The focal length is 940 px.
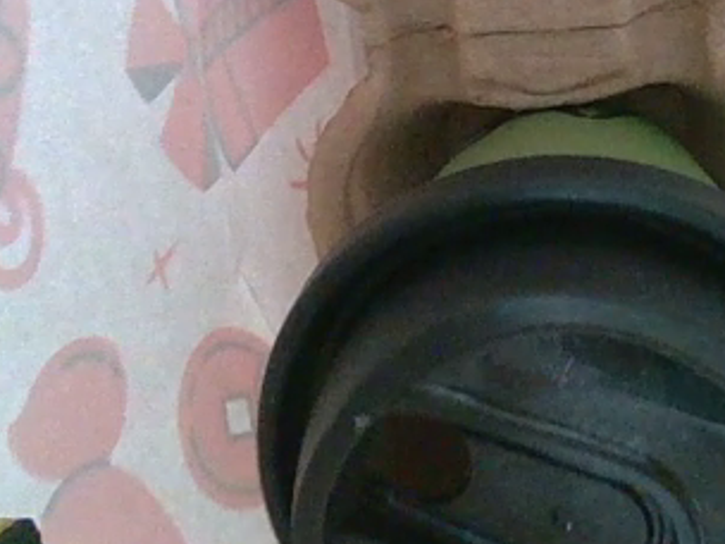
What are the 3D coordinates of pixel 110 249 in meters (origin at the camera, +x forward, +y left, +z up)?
(0.255, 0.064, 0.006)

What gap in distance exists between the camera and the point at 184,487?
282 mm

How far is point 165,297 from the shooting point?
10.18 inches

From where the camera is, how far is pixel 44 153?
0.25 meters

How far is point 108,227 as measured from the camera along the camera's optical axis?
0.25 m

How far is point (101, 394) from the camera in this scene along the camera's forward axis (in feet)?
0.90

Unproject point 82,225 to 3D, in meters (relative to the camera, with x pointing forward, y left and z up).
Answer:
(0.253, 0.071, 0.012)

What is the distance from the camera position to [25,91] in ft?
0.79

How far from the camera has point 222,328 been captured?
260mm

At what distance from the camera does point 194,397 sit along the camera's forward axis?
26.9 cm

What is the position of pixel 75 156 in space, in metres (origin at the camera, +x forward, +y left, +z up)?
(0.245, 0.071, 0.029)

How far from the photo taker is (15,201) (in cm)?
25.3
